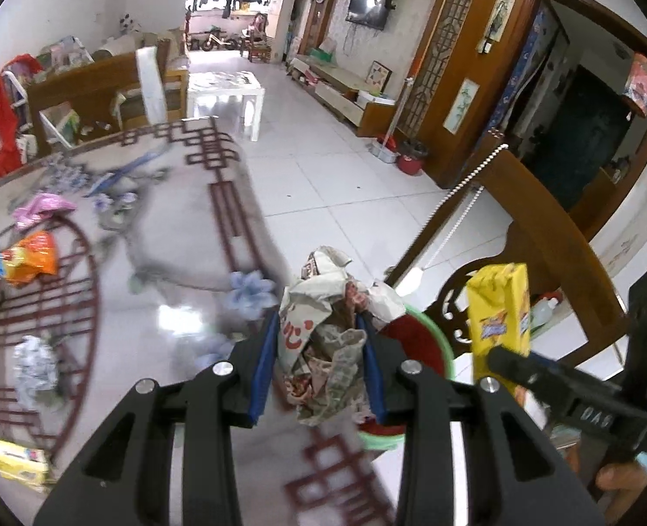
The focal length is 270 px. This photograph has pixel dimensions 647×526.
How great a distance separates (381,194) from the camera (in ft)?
5.827

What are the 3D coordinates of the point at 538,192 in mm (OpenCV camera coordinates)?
(345, -106, 313)

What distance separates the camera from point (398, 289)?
652mm

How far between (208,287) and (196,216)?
0.119 metres

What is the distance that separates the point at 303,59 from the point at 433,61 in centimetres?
192.0

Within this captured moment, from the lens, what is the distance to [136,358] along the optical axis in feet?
0.709

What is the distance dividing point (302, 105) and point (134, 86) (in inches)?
70.95

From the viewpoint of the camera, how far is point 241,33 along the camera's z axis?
3516 mm

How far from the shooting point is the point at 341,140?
7.085 feet

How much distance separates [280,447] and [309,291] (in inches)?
7.50

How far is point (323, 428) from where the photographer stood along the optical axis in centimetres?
22.6

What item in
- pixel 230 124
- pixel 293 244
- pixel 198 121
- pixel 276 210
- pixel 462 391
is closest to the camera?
pixel 462 391

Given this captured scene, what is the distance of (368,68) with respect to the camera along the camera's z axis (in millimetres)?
2312

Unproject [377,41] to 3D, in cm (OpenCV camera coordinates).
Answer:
(59.1, -230.9, 204.4)

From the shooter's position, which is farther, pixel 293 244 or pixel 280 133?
pixel 280 133

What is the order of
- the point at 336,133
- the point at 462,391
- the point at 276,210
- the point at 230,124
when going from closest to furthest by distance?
the point at 462,391
the point at 276,210
the point at 230,124
the point at 336,133

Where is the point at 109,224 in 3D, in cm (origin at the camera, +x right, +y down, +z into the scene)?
(-31.4, -5.1, 29.7)

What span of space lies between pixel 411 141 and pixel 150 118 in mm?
2017

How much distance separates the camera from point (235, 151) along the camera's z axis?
0.466 m

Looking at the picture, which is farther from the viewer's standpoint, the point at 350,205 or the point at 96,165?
the point at 350,205

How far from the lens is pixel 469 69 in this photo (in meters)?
1.401

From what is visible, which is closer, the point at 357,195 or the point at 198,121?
the point at 198,121

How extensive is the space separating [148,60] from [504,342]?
745 mm
